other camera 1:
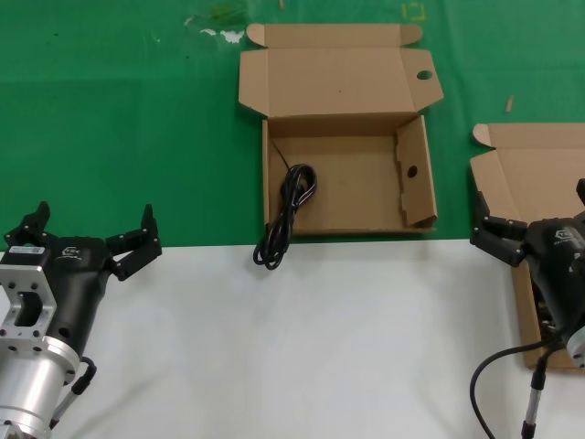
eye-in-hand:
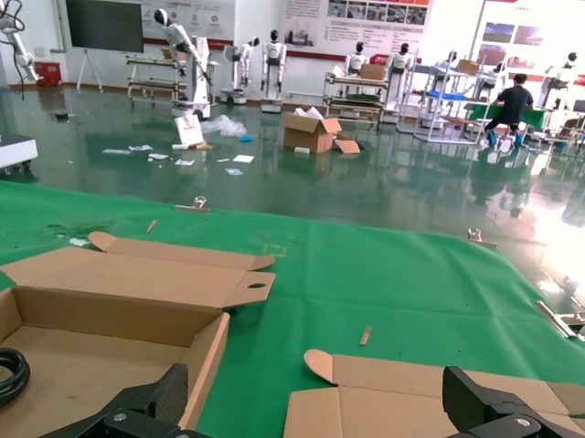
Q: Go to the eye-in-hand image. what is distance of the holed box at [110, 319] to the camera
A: 0.40m
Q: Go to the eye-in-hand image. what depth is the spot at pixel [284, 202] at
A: 3.01m
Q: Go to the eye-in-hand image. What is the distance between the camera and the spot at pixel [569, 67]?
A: 5.30m
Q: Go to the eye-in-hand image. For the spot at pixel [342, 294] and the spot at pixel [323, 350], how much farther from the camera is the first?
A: 0.11m
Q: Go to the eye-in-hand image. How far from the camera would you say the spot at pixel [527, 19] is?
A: 5.42m
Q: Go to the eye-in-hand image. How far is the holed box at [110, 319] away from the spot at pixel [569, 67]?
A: 6.96m
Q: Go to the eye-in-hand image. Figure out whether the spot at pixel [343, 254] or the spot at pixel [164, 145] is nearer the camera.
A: The spot at pixel [343, 254]
